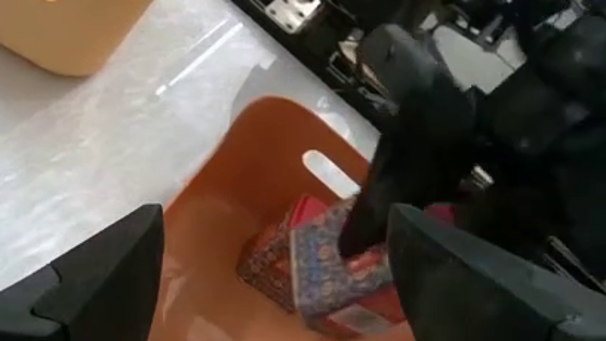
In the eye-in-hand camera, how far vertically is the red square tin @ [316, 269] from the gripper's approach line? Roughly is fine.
9 centimetres down

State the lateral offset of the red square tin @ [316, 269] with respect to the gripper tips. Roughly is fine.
3 centimetres to the right

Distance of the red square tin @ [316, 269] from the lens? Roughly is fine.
Around 26 centimetres

